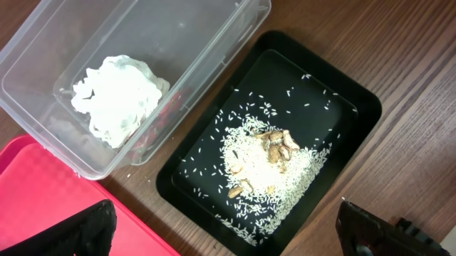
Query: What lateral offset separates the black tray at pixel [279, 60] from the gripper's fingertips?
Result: 7.7 centimetres right
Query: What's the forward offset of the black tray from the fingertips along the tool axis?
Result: 27.6 centimetres
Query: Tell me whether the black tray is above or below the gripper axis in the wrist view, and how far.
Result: 2.0 centimetres up
